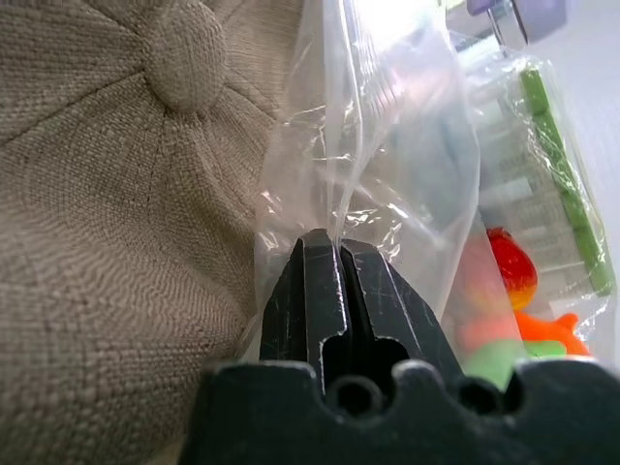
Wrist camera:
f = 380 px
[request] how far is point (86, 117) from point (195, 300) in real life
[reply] 4.7 cm
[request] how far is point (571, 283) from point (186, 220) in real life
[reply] 29.1 cm
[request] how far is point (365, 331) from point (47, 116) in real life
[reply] 7.6 cm
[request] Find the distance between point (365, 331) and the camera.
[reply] 6.5 cm
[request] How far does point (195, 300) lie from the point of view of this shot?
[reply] 8.8 cm
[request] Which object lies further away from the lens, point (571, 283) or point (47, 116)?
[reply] point (571, 283)
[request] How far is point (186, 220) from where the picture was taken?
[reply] 9.9 cm
